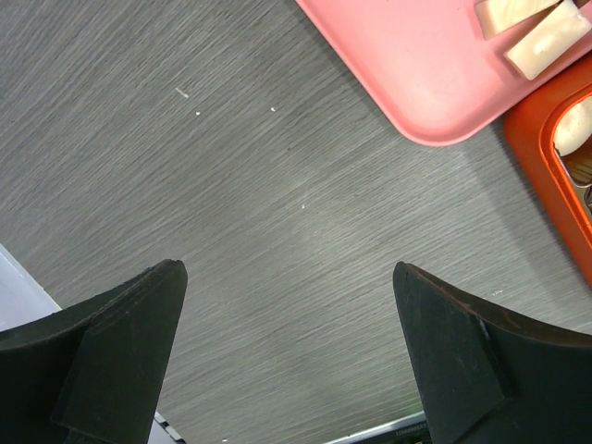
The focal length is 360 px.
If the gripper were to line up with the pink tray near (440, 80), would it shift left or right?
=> Going by the photo, right.
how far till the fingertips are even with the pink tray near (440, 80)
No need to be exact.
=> 13 centimeters from the fingertips.
